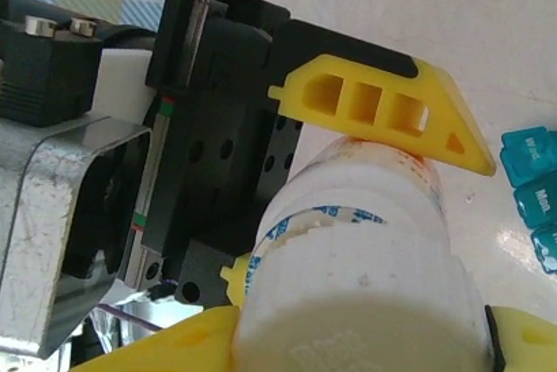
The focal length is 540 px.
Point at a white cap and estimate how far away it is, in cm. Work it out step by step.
Pixel: (364, 361)
Edges: (234, 343), (488, 343)
Size in the image = 488 − 234 = 254 px
Physical size ≈ 3.6 cm
Depth = focal length × physical size ÷ size in the image = 540 × 3.6 ÷ 254 = 7.7 cm
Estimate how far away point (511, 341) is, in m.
0.079
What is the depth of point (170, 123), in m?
0.151
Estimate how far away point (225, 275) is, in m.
0.151
